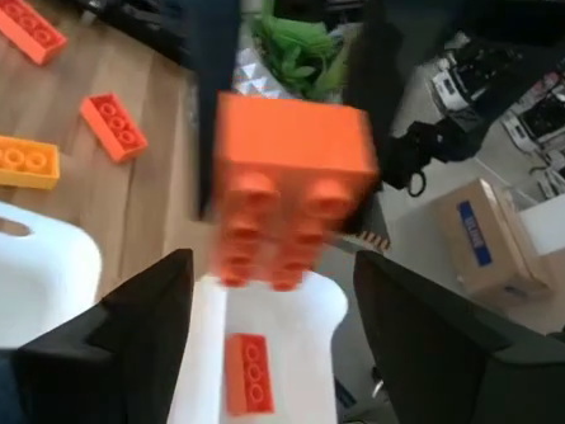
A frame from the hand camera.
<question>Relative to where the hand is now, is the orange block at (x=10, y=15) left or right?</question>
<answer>That's left.</answer>
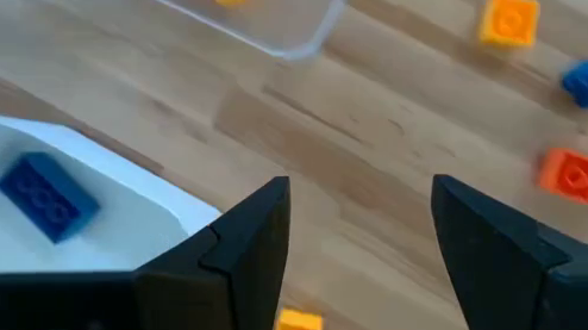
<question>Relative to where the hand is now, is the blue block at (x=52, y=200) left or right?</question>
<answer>That's left.</answer>
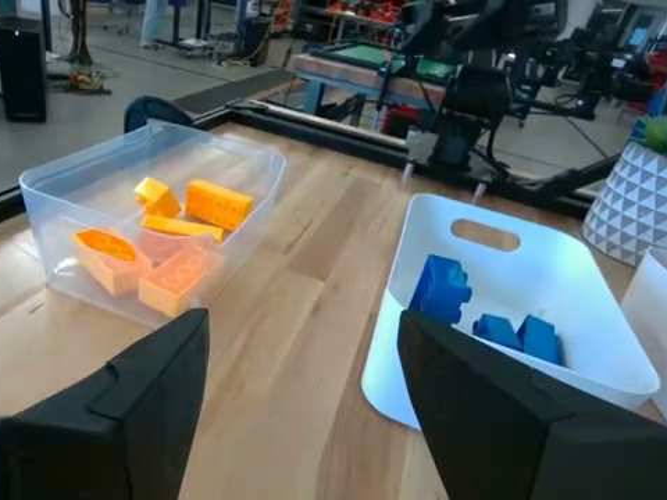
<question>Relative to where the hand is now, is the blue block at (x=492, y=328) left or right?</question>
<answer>That's right.</answer>
